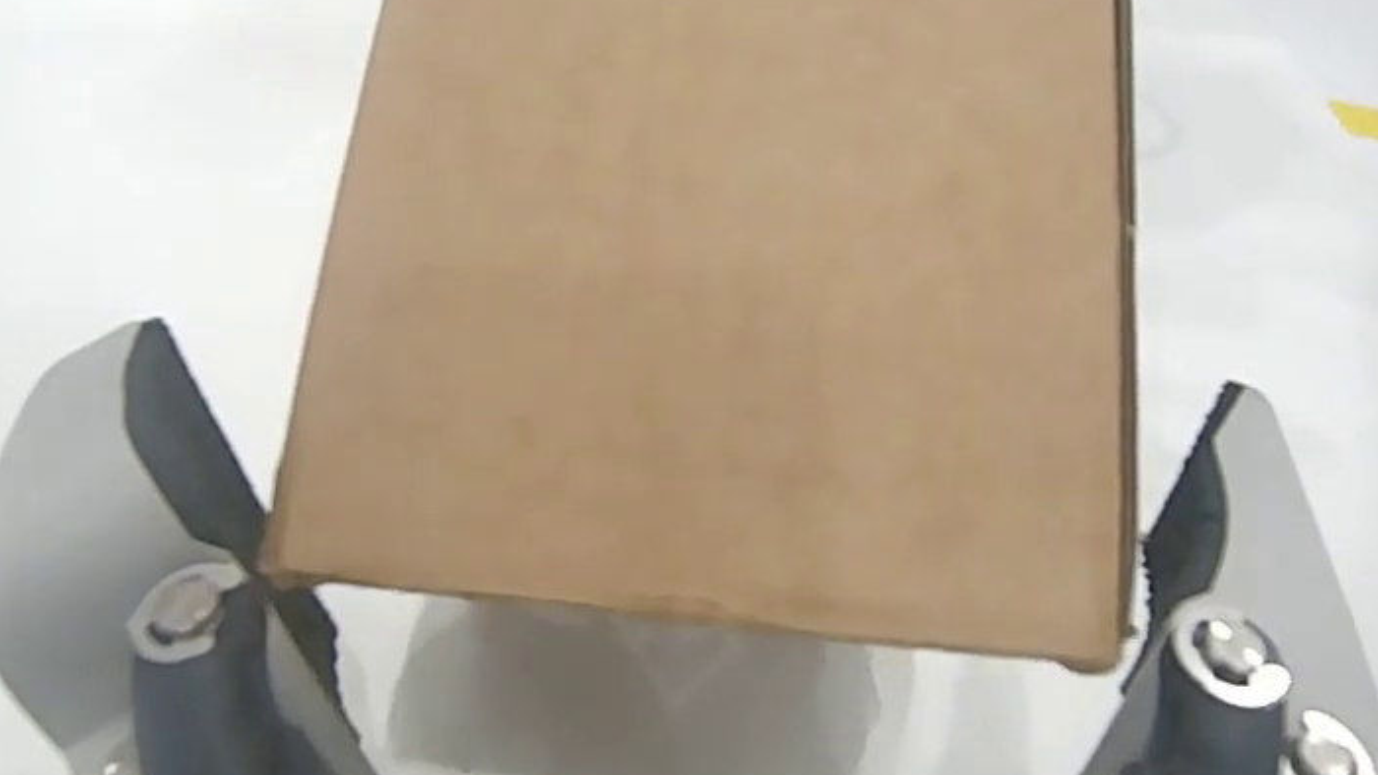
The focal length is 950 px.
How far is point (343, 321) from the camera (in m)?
0.094
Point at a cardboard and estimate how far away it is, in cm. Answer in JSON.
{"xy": [729, 270], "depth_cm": 9.5}
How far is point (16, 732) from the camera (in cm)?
13.1
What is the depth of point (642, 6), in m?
0.101
